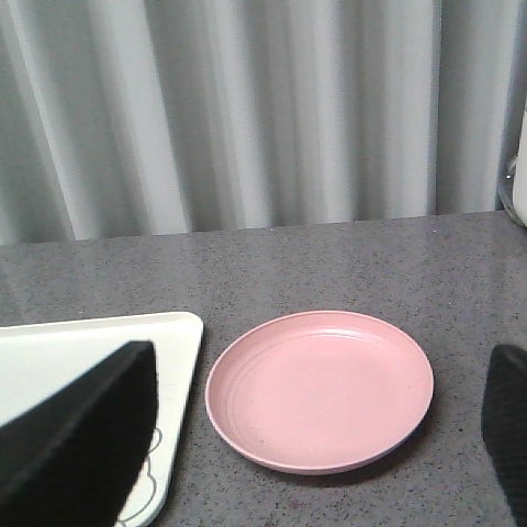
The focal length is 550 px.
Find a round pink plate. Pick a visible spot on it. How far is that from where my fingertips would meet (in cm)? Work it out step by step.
Where the fingertips would meet: pixel (326, 384), depth: about 12.0 cm
Round pink plate: pixel (317, 392), depth: about 48.8 cm
Forward = object depth - fingertip depth = 48.8 - 12.0 = 36.8 cm
Right of the fingertips: about -0.7 cm
Down from the fingertips: about 9.9 cm
Distance = sqrt(forward^2 + right^2 + down^2) = sqrt(36.8^2 + (-0.7)^2 + 9.9^2) = 38.1 cm
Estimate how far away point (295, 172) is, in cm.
81.2
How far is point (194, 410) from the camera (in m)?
0.484
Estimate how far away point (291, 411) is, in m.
0.469
